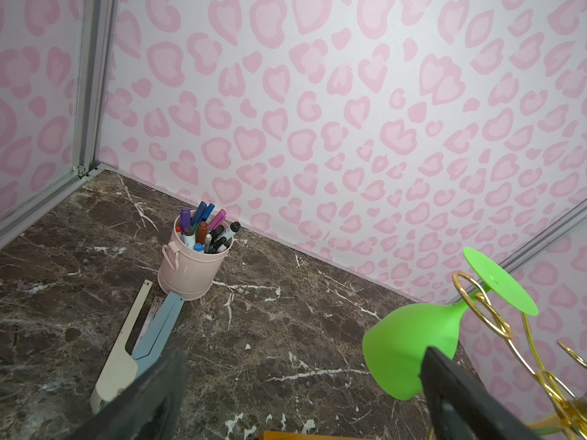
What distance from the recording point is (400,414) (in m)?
0.486

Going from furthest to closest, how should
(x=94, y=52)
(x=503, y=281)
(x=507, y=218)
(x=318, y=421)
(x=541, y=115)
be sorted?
(x=507, y=218) → (x=541, y=115) → (x=94, y=52) → (x=318, y=421) → (x=503, y=281)

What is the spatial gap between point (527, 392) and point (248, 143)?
38.86 inches

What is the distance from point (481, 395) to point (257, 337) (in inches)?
16.77

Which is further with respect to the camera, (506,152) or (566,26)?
(506,152)

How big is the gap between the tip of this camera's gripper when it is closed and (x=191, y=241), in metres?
0.302

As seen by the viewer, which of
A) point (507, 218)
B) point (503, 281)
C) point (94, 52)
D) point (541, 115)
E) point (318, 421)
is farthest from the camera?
point (507, 218)

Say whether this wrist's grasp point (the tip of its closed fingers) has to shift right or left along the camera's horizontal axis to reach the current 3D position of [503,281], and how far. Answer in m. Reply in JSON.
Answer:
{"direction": "right", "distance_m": 0.195}

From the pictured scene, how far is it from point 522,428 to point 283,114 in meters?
0.549

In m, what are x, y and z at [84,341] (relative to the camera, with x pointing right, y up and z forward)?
(-0.265, -0.145, 0.324)

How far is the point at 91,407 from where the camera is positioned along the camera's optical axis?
0.284 meters

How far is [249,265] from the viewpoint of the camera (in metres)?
0.561

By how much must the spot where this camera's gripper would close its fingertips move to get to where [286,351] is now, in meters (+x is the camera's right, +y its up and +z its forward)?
(-0.015, -0.177, 0.360)

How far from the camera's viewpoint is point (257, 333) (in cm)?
45.1

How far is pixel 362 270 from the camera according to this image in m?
0.804

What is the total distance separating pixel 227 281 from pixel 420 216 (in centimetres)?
55.3

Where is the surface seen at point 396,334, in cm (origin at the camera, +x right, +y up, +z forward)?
(11.5, -11.9, 26.9)

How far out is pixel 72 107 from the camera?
476mm

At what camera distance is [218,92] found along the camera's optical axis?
19.93 inches

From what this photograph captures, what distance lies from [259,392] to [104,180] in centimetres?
48.6

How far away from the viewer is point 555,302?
68.0 centimetres

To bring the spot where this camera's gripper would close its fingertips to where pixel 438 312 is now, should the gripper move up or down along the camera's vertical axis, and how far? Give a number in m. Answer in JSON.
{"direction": "down", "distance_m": 0.044}

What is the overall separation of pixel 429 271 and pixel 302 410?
0.629 meters

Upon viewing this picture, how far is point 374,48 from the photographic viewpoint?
0.476 meters

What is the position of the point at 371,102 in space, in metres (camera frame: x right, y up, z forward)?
(0.170, 0.240, 0.530)

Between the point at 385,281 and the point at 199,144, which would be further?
the point at 385,281
